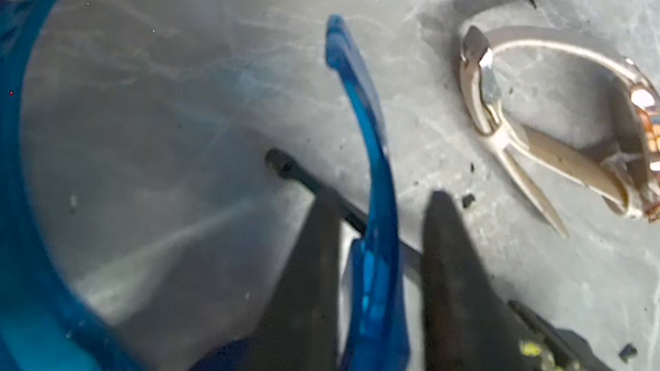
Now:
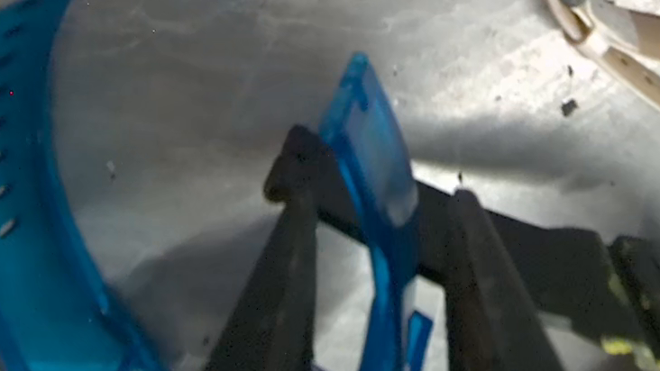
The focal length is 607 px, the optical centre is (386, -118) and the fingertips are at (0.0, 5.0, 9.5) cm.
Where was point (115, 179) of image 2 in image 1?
[75, 214]
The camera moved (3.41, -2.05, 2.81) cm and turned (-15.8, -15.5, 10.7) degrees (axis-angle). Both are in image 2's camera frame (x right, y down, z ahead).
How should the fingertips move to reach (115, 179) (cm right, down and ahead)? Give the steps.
In image 1: (75, 214)
Lens distortion: small
Without the rotation = (75, 214) rotated by (15.8, 15.5, -10.7) degrees = (321, 32)
Disparity in x = 321 - 115 = 206 px
Pixels from centre = 321 - 386 = -65 px
Depth = (focal length * move right - pixels from centre * move ahead) / disparity = (607 * 3.41 - (-65) * 2.81) / 206 = (2069.87 - (-182.65)) / 206 = 2252.52 / 206 = 10.9 cm
Right of the camera: about -4.9 cm
Down from the camera: about 5.0 cm
From the fingertips = (right, down, depth) - fingertips = (-4.9, 5.0, 10.9) - (0.0, 5.0, 9.5) = (-4.9, 0.0, 1.4) cm
Between the fingers? maybe
